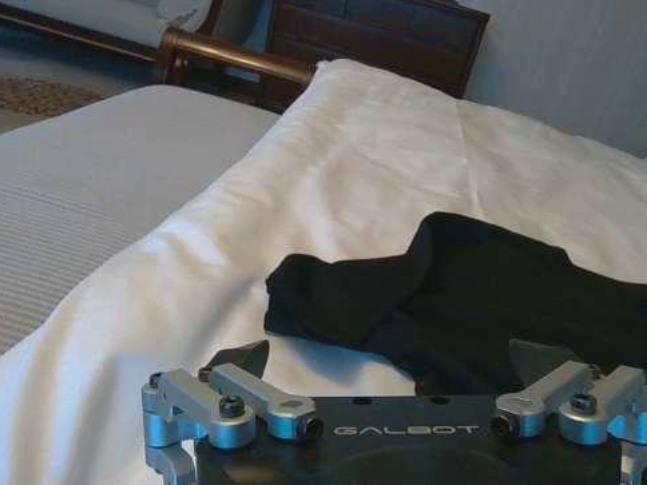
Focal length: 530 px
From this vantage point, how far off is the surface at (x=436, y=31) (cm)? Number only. 274.7
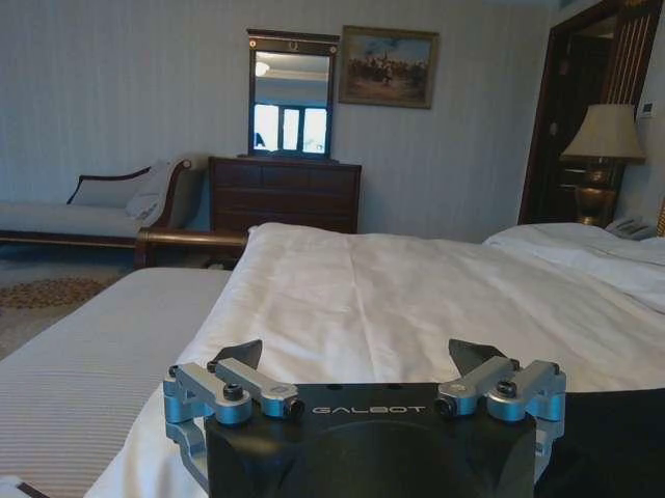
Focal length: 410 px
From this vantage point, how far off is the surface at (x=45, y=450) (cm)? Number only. 63.2
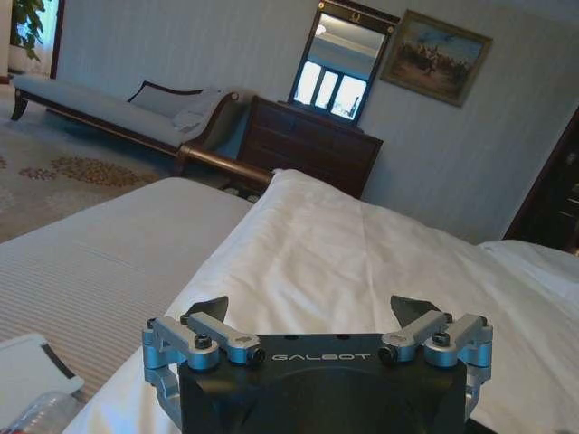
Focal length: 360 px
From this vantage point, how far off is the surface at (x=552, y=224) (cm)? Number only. 323.0
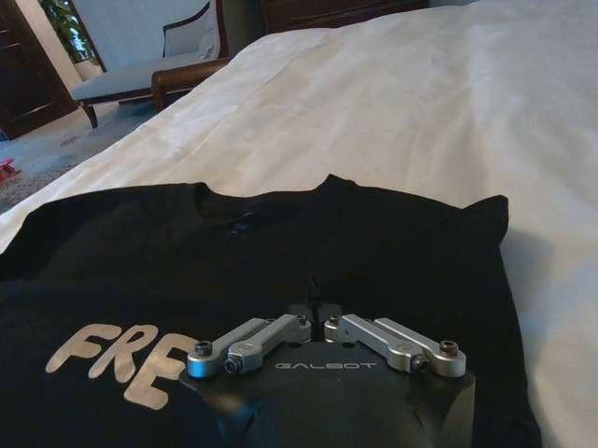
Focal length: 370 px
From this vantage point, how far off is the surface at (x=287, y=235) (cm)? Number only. 33.0
